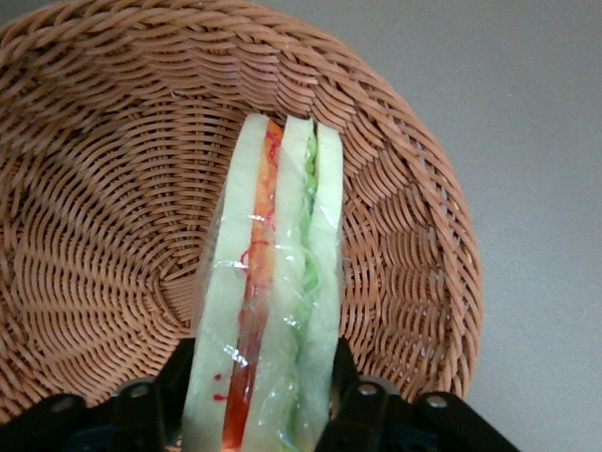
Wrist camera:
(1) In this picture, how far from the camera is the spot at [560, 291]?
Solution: About 237mm.
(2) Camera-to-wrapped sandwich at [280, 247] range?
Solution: About 148mm.
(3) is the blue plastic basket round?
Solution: It looks round, but it's brown woven wicker, not blue plastic.
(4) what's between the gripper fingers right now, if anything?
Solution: A sandwich in clear wrap is between the two black fingers.
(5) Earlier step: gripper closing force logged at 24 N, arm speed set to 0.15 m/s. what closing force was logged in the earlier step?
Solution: 24 N
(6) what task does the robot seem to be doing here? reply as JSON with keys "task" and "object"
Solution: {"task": "placing into or picking from a basket", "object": "wrapped sandwich"}
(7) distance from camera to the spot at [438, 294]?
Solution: About 187mm.
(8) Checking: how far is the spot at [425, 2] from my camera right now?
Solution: About 213mm.
